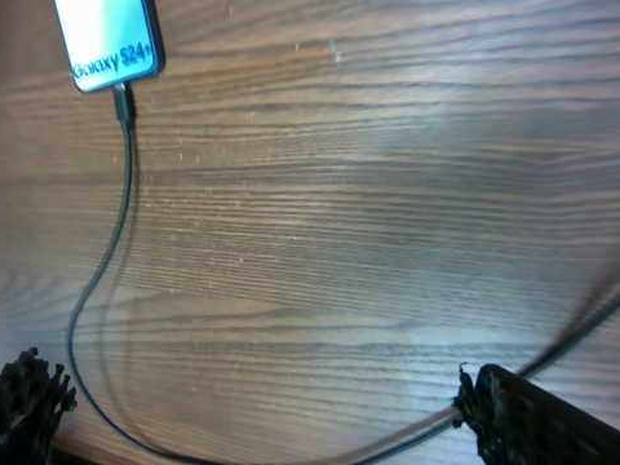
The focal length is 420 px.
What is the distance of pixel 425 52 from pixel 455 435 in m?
0.21

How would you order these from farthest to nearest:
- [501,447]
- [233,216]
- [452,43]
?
[233,216] → [452,43] → [501,447]

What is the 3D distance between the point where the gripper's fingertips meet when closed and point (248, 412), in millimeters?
236

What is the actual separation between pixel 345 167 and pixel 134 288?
0.19 meters

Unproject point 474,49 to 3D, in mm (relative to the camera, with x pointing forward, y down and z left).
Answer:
(191, -81, -72)

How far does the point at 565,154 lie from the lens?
0.626 ft

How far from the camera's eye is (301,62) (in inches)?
8.64

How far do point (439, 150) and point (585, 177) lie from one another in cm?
6.1

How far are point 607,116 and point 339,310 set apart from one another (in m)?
0.16

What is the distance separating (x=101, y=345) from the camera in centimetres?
34.9

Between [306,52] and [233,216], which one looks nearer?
[306,52]

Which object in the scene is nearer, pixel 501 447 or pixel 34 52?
pixel 501 447

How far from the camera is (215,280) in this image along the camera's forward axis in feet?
0.93

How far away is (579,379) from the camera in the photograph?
21.6cm

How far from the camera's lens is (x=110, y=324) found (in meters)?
0.34

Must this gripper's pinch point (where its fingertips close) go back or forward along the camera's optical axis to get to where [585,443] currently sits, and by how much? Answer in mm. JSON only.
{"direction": "back", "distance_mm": 27}

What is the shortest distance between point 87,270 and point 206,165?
0.16 meters

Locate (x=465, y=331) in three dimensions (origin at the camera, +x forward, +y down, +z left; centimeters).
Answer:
(22.9, 5.2, -8.2)

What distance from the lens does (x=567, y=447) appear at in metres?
0.07

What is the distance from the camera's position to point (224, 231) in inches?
10.54

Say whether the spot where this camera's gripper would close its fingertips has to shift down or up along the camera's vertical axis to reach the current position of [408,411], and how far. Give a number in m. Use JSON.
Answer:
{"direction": "down", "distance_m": 0.072}

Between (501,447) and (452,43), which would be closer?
(501,447)

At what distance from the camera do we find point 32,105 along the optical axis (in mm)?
300

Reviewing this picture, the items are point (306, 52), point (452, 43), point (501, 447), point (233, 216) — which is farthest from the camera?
point (233, 216)

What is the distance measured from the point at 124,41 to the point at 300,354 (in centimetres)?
22.4

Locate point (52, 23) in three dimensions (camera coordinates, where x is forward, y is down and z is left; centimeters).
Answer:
(27.1, -14.4, 17.8)

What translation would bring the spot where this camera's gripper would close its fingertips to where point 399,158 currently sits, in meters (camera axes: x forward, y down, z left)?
(0.121, -0.072, -0.054)
